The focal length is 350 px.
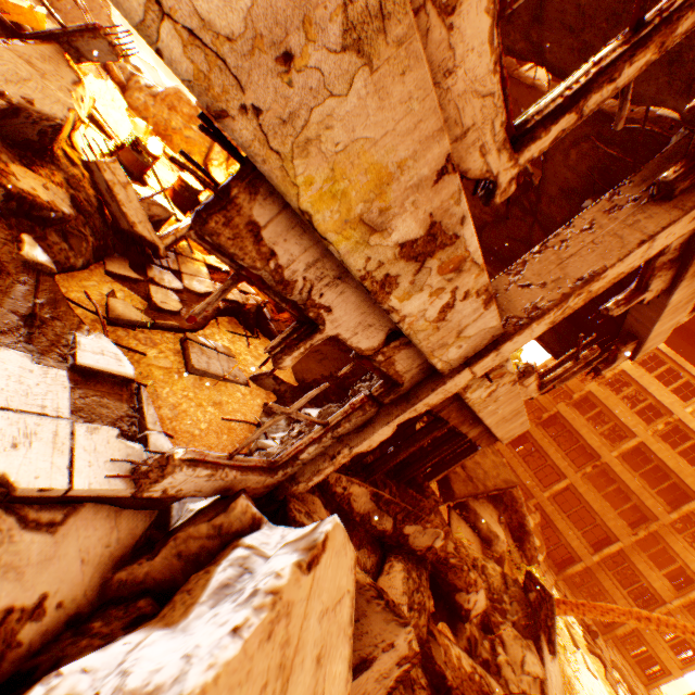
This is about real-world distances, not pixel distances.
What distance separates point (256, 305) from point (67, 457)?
445 cm

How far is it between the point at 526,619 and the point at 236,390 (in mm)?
7742

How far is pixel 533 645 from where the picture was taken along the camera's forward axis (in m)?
6.86

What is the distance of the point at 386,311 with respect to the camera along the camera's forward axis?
218cm

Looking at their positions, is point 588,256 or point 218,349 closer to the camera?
point 588,256

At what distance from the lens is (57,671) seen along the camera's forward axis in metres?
1.85

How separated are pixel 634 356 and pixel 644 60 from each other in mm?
6602

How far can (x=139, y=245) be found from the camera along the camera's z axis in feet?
19.4

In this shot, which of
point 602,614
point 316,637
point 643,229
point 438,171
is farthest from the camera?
point 602,614

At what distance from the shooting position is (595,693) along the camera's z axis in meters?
17.4

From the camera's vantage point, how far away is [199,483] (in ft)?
9.80

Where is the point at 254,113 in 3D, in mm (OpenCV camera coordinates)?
(-295, -744, 1105)

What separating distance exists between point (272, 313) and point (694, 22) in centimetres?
696

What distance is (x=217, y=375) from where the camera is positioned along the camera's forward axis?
4957 mm

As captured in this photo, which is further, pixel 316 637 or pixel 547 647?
pixel 547 647

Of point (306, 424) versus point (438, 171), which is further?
point (306, 424)

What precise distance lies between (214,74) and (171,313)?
4790 mm

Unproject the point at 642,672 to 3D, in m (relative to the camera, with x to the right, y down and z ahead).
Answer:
(24.72, 27.27, 29.14)

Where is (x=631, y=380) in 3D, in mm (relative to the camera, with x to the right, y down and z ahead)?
(23124, 2697, 28297)

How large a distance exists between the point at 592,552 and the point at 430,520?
97.9 ft

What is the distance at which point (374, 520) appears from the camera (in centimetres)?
476

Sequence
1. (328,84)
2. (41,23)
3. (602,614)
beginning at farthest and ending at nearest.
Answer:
(602,614), (41,23), (328,84)

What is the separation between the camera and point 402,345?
277cm
